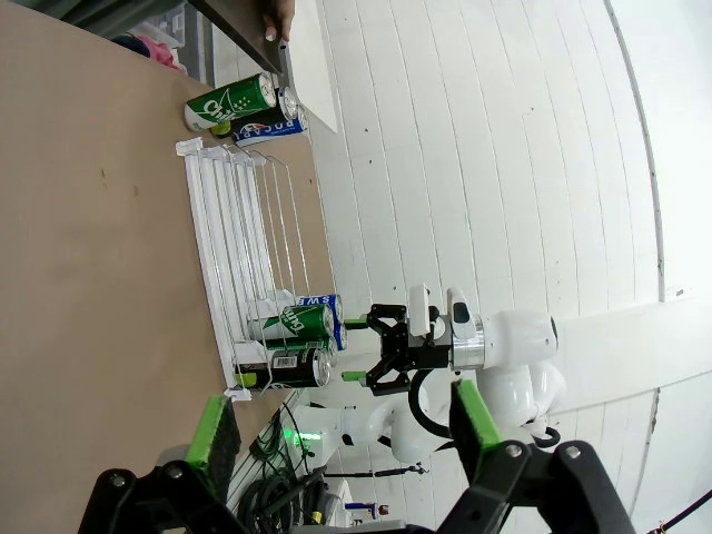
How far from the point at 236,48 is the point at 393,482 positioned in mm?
2797

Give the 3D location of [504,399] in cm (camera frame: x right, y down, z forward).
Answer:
(23.4, 19.9, 57.7)

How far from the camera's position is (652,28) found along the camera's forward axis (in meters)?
1.635

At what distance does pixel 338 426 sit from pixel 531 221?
1.459m

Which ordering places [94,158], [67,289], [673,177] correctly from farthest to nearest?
[673,177] > [94,158] > [67,289]

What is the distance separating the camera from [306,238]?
1030mm

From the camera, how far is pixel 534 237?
1939 millimetres

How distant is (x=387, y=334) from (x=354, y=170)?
157.1 centimetres

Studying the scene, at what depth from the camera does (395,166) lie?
2.028 meters

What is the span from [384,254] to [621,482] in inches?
86.87

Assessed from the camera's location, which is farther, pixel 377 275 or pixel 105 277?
pixel 377 275

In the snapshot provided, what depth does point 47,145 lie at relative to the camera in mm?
283

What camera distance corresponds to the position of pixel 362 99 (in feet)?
6.589

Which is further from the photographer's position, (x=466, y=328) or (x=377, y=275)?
(x=377, y=275)

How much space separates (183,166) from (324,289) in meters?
0.658

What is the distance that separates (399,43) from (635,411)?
254.5 cm

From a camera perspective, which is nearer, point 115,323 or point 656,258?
point 115,323

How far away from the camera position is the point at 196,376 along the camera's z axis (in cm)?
49.1

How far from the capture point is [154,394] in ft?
1.325

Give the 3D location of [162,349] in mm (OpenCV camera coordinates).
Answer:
(-226, 92, 435)

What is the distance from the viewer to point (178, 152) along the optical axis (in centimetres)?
50.4

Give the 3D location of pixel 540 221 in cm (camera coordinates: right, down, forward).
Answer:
(95.9, -25.6, 192.3)

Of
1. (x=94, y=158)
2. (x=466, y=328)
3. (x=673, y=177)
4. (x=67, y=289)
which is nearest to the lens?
(x=67, y=289)
